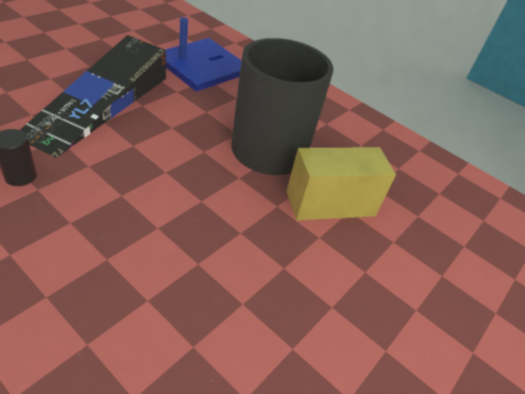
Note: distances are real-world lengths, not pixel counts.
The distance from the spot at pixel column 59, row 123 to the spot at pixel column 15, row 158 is 8.3 cm.
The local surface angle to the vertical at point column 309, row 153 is 90 degrees.
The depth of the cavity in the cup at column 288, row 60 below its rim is 9.4 cm.
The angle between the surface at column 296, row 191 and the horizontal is 90 degrees.
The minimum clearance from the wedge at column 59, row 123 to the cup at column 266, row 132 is 11.5 cm.
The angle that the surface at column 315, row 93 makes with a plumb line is 0 degrees.
